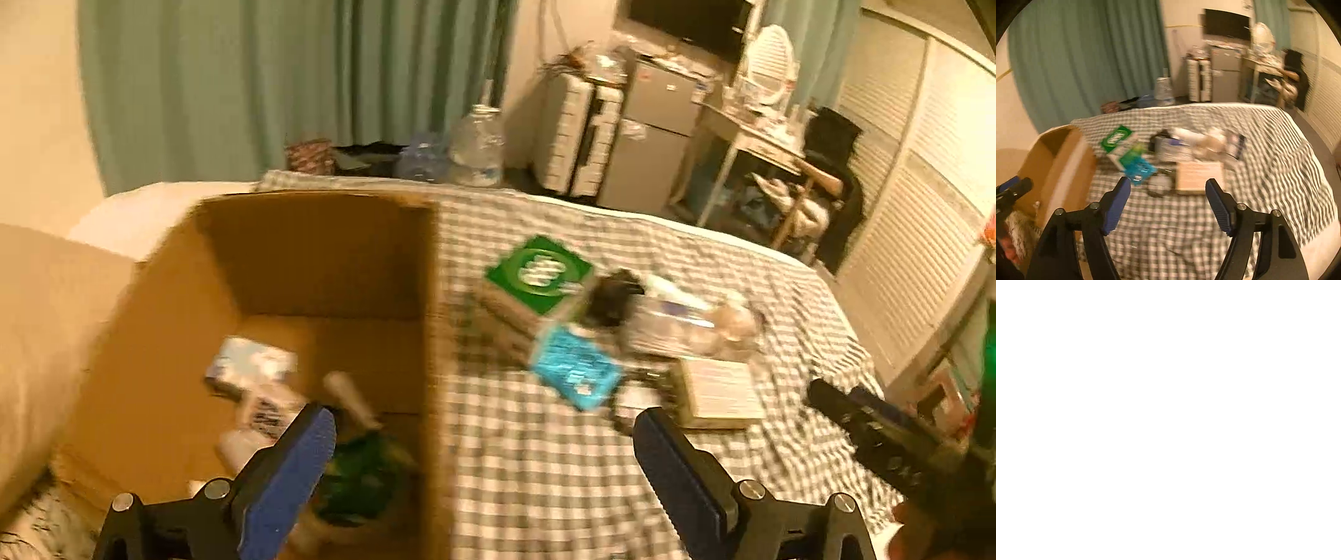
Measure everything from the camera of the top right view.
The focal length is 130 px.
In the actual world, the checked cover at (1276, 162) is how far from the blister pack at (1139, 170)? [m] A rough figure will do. The straight-line distance between the checked cover at (1276, 162) and the blister pack at (1139, 170) is 0.39 m.
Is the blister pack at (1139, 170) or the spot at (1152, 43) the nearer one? In the comparison between the blister pack at (1139, 170) and the spot at (1152, 43), the closer to the camera is the blister pack at (1139, 170).
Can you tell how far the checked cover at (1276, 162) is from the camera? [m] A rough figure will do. Along the camera's viewing axis, the checked cover at (1276, 162) is 0.28 m out.
